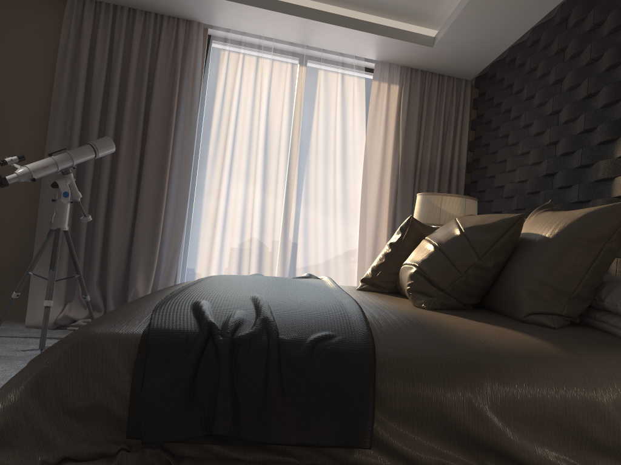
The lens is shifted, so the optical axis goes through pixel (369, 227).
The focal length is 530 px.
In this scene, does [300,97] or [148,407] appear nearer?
[148,407]

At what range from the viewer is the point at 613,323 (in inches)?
70.1

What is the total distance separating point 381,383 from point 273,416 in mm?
274

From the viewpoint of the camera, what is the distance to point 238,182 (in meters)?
4.45

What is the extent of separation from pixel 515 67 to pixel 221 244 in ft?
9.02

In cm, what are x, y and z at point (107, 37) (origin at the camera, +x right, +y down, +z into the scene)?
(-201, -146, 410)

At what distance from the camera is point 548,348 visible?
60.5 inches

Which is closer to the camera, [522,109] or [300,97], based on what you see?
[522,109]

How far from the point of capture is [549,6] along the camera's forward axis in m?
3.47

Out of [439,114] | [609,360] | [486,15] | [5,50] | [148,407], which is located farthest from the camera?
[439,114]

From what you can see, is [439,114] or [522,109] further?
[439,114]

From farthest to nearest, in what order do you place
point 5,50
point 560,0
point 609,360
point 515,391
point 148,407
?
point 5,50 > point 560,0 > point 609,360 > point 515,391 > point 148,407

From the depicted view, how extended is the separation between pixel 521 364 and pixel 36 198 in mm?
3983

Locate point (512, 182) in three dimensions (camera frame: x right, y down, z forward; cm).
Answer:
(106, -33, 396)

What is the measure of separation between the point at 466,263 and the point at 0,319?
313cm

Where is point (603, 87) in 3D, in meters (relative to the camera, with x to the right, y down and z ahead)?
(1.25, -0.75, 2.86)

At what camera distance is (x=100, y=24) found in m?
4.09

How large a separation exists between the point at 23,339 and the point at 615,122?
12.4ft

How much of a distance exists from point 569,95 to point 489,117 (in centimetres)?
129

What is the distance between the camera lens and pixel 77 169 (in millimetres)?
4069

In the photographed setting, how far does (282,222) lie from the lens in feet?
15.1

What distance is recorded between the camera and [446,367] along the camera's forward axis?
4.54 feet

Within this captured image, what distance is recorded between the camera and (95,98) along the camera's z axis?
4050 millimetres
